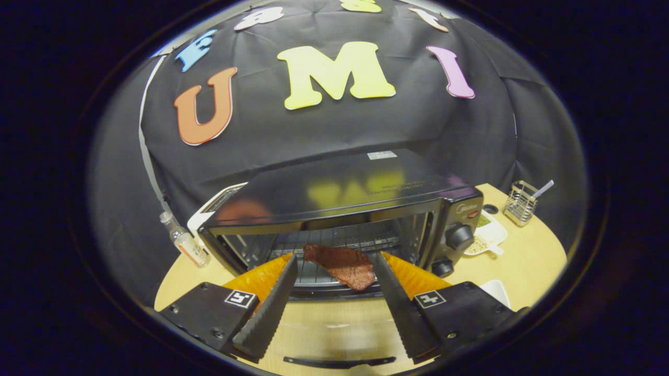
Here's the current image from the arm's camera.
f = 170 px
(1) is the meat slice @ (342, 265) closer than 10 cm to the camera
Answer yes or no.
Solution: No
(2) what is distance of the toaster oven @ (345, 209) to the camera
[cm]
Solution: 15 cm
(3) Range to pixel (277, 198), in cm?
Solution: 19 cm
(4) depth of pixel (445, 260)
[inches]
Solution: 7 in
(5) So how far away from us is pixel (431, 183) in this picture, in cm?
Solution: 17 cm
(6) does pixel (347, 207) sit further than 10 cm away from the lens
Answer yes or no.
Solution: Yes
